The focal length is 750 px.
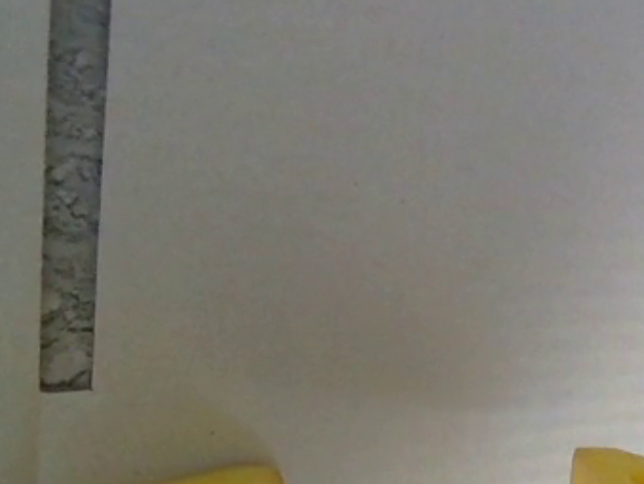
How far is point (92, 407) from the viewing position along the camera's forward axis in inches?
3.32

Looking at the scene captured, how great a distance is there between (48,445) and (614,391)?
3.04 inches

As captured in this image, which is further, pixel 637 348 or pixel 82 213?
pixel 637 348

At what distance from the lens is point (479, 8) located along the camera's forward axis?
0.268 feet

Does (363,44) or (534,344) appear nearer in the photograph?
(363,44)

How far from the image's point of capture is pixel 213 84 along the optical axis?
0.250ft

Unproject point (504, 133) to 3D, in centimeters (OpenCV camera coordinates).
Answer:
(2.2, -1.3, 8.8)

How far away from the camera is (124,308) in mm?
82

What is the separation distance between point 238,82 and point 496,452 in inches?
2.52

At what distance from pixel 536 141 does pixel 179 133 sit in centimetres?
4.3

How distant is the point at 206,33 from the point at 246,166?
14 mm

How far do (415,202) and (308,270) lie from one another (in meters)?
0.015

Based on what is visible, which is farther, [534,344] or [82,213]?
[534,344]

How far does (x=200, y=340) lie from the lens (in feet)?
0.281

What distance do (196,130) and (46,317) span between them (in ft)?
0.080

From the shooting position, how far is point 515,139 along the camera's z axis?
0.089 meters

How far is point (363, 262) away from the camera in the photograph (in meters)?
0.088

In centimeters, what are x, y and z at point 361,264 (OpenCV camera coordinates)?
(0.5, 0.3, 8.8)

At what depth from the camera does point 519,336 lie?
0.100 m

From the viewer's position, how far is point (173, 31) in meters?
0.073

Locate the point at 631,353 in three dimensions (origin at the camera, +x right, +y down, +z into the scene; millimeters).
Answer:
(46, 17, 107)
